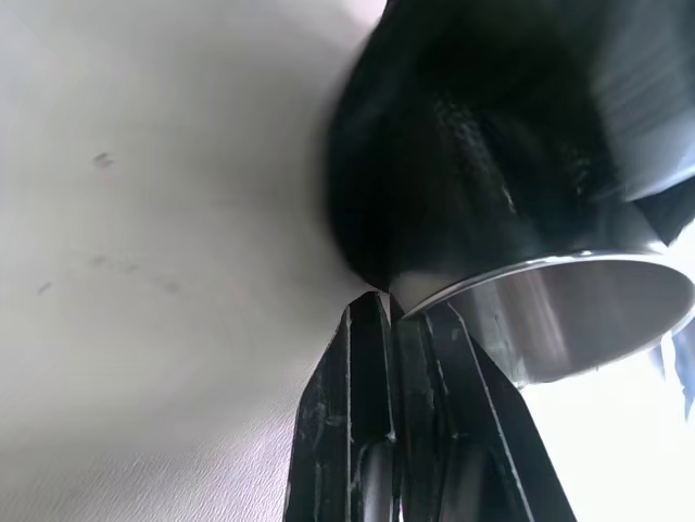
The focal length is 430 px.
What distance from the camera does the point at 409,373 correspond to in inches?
2.63

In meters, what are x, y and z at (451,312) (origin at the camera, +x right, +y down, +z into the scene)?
(0.019, 0.009, 0.074)

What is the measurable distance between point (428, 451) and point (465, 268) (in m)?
0.03

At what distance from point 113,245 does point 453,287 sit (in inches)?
2.69

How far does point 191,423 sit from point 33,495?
0.086 feet

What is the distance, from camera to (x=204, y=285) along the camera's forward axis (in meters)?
0.10

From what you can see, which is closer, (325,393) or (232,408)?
(325,393)

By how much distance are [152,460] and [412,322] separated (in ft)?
0.18

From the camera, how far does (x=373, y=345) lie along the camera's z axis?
70 millimetres

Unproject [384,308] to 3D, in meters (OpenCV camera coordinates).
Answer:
(0.008, 0.009, 0.085)

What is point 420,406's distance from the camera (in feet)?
0.21

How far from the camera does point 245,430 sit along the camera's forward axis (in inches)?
3.52

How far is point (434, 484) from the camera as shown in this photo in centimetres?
6.1

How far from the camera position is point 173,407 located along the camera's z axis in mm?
83

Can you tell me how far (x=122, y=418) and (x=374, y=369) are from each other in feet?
0.16

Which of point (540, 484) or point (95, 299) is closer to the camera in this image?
point (540, 484)

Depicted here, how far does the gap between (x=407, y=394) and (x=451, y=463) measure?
11mm

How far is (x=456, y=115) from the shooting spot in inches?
3.01

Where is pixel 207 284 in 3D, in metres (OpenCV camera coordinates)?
(-0.030, 0.005, 0.095)

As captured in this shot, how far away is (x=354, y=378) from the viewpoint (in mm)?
66
